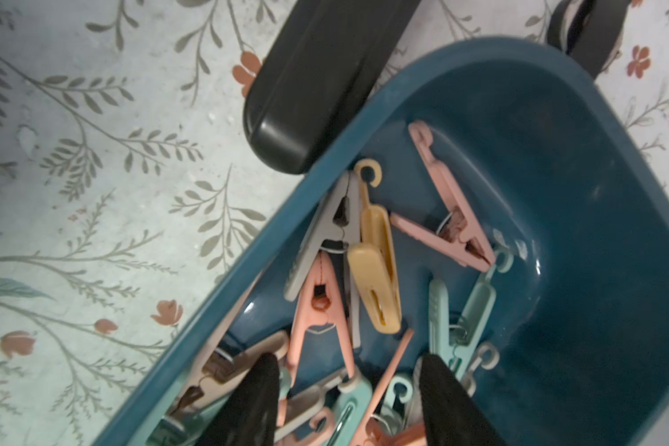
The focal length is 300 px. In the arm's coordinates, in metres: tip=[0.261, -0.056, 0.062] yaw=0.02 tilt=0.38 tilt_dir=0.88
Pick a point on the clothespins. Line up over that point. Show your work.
Clothespins: at (323, 306)
Where the gripper would land: (329, 309)
Gap right in the image ≈ -0.002 m
Gap up in the image ≈ 0.000 m
Image right, in the arm's axes = (cos(yaw), sin(yaw)) = (cos(0.02), sin(0.02)) = (1.000, 0.020)
Image up, in the arm's axes = (-sin(yaw), cos(yaw)) = (-0.020, 1.000)
Move = gap right * image right + gap up * image up = -0.002 * (1.000, 0.020) + 0.000 * (-0.020, 1.000) = (-0.002, 0.000) m
New position = tip + move = (0.261, -0.056) + (-0.002, 0.000) = (0.259, -0.056) m
Distance to move = sqrt((-0.002)^2 + 0.000^2) = 0.002 m
Lined up already (within 0.02 m)? 0.002 < 0.02, so yes
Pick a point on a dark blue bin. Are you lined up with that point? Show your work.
Dark blue bin: at (595, 200)
Where the gripper would land: (329, 309)
Gap right in the image ≈ 0.101 m
Gap up in the image ≈ 0.048 m
Image right, in the arm's axes = (cos(yaw), sin(yaw)) = (cos(0.02), sin(0.02)) = (1.000, 0.020)
Image up, in the arm's axes = (-sin(yaw), cos(yaw)) = (-0.020, 1.000)
Move = gap right * image right + gap up * image up = 0.101 * (1.000, 0.020) + 0.048 * (-0.020, 1.000) = (0.100, 0.050) m
New position = tip + move = (0.261, -0.056) + (0.100, 0.050) = (0.361, -0.006) m
Distance to move = sqrt(0.100^2 + 0.050^2) = 0.112 m
Lined up (within 0.02 m)? 0.112 >= 0.02, so no
